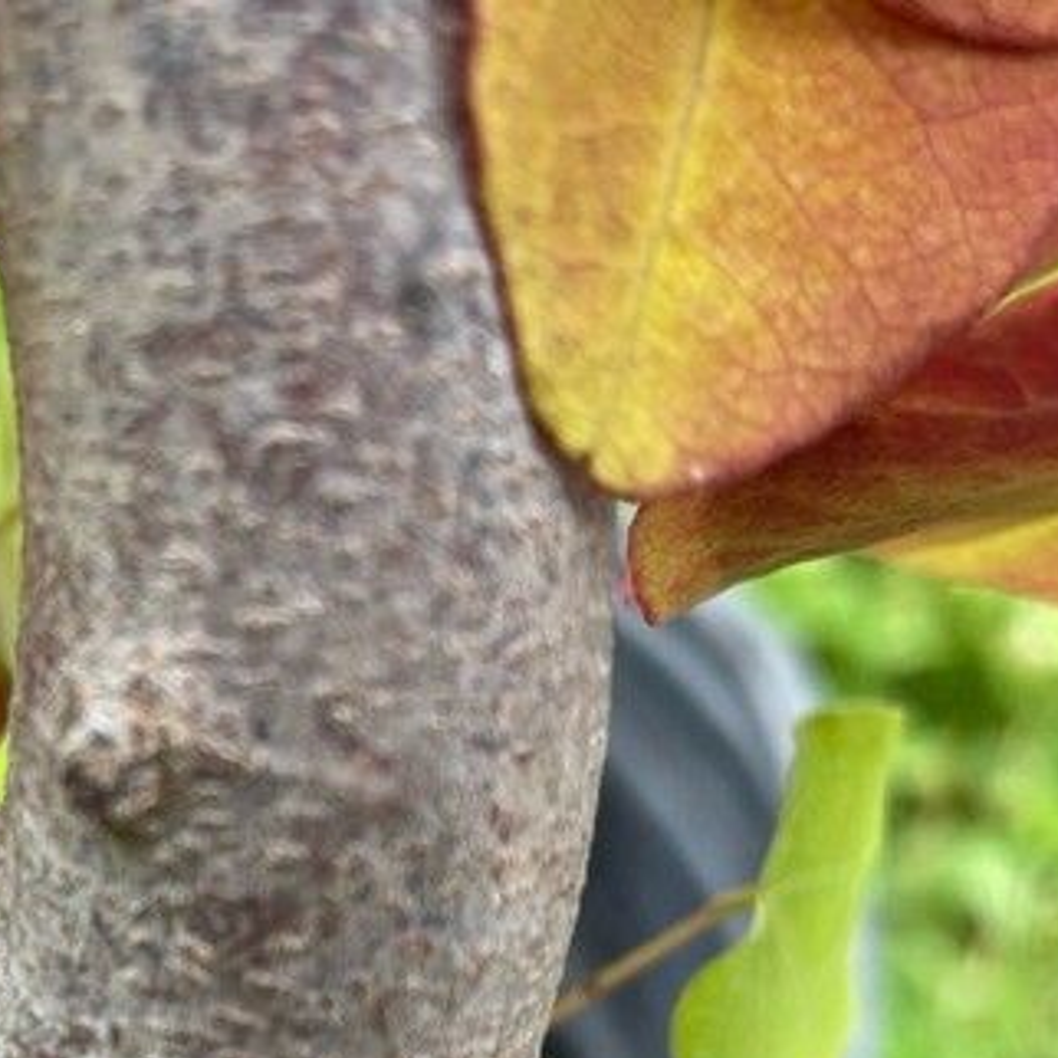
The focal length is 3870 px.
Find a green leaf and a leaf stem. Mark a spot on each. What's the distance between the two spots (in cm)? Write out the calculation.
Green leaf: at (783, 970), depth ≈ 25.7 cm
Leaf stem: at (652, 951), depth ≈ 27.0 cm
Gap across the image ≈ 0.7 cm
Depth gap = 27.0 − 25.7 = 1.3 cm
Straight-line distance = √(gap across the image² + depth gap²) = √(0.7² + 1.3²) = 1.5 cm
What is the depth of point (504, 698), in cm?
19.6
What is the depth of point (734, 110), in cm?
19.3
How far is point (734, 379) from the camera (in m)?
0.194
